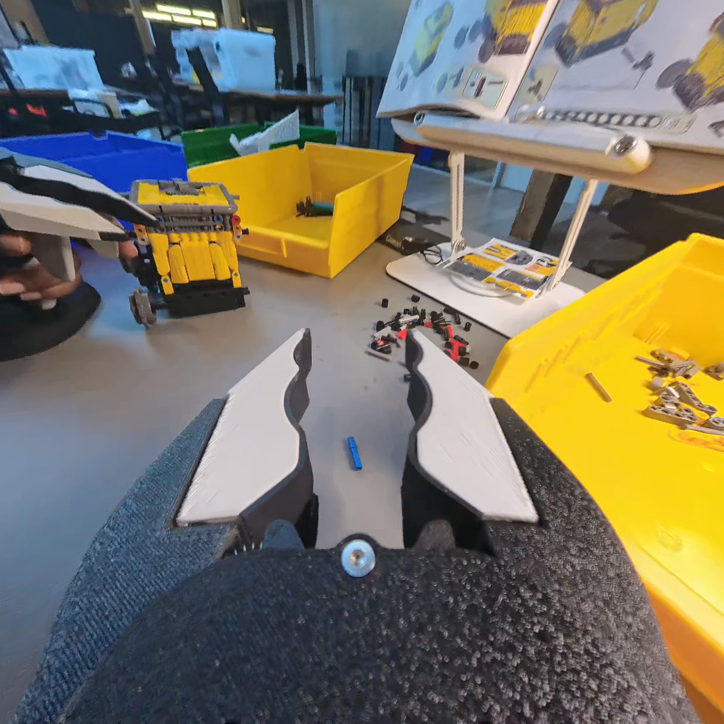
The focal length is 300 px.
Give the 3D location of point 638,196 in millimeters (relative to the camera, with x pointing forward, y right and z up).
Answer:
(1592, 1451, 866)

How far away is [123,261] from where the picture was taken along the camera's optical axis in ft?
0.954

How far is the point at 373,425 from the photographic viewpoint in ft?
0.755

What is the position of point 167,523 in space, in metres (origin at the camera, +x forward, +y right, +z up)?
(0.060, -0.039, -0.032)

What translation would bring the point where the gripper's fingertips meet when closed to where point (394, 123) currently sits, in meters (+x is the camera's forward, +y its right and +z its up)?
(0.204, 0.038, 0.266)

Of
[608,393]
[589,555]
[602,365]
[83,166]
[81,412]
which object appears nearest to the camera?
[589,555]

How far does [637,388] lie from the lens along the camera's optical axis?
263 millimetres

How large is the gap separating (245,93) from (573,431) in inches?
151.02

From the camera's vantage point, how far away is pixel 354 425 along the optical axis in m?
0.229

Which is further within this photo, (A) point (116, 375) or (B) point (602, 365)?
(B) point (602, 365)

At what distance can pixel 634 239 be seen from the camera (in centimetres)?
152.5

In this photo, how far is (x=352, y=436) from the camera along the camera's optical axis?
223mm

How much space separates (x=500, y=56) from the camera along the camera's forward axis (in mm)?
254

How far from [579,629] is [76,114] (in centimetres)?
250.5

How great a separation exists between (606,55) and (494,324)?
21.3cm

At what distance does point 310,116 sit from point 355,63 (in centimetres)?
259.0

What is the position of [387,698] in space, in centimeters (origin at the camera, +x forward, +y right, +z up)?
(3.8, 0.3, -4.2)

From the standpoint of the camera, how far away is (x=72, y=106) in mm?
1551

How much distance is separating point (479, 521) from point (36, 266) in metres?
0.359

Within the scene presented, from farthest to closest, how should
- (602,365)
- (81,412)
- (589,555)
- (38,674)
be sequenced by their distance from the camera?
(602,365) → (81,412) → (38,674) → (589,555)

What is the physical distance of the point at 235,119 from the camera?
3.197m

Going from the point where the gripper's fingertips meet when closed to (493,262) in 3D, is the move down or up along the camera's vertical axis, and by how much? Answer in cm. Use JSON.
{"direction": "up", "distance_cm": 12.5}

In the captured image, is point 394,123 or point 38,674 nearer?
point 38,674

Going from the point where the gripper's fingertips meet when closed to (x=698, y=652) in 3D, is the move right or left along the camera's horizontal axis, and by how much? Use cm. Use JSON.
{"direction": "right", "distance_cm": 12.2}

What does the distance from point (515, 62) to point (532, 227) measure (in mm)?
2424

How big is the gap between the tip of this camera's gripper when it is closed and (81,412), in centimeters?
23.0

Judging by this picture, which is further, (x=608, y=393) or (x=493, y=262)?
(x=493, y=262)
